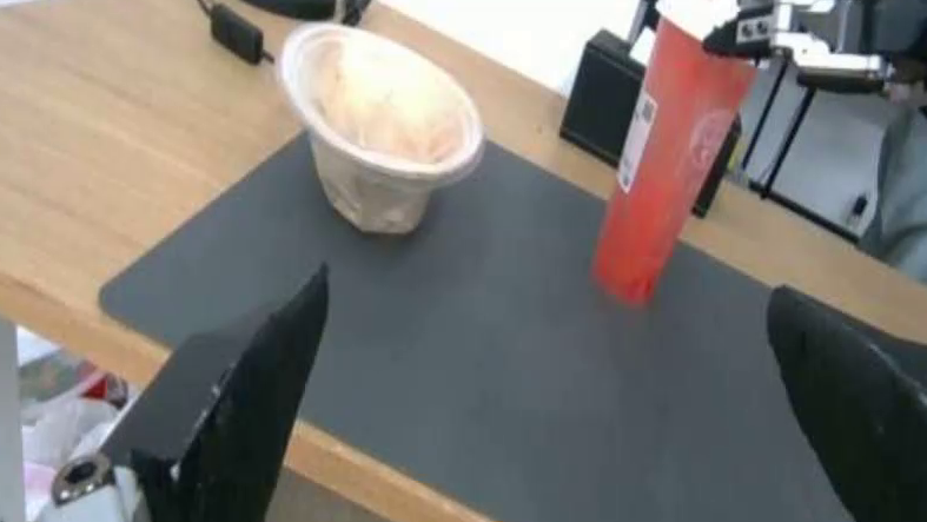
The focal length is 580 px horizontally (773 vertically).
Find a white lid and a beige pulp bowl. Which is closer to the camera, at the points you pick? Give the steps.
White lid: pixel (682, 1), depth ≈ 39.3 cm
Beige pulp bowl: pixel (386, 133), depth ≈ 48.5 cm
Compare the depths: 39.3 < 48.5
Answer: white lid
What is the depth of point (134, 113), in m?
0.41
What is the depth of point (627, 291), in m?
0.47
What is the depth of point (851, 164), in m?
2.99
